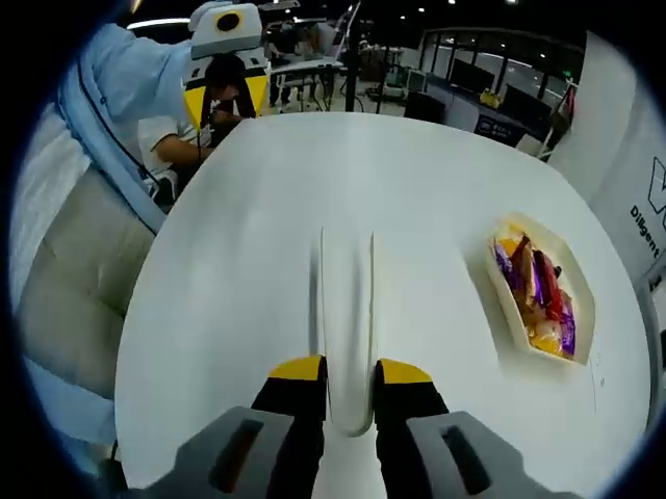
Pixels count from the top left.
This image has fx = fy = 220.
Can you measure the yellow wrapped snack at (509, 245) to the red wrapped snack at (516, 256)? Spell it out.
three centimetres

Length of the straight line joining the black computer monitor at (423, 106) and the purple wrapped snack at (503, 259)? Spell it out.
two hundred seventy-three centimetres

